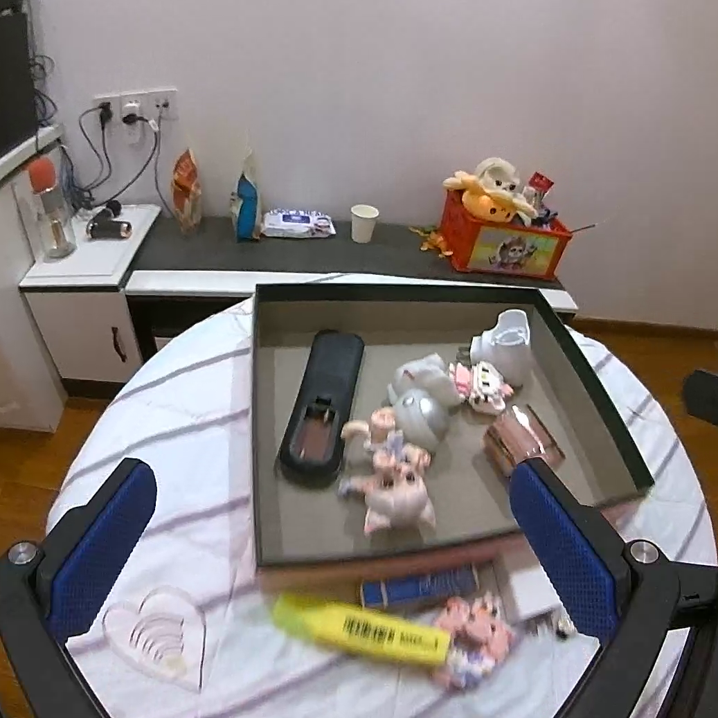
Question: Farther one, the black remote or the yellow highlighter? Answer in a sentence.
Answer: The black remote is further away.

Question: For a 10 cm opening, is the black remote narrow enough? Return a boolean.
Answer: True

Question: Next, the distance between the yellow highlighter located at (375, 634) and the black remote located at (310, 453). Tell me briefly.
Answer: Roughly 13.5 cm.

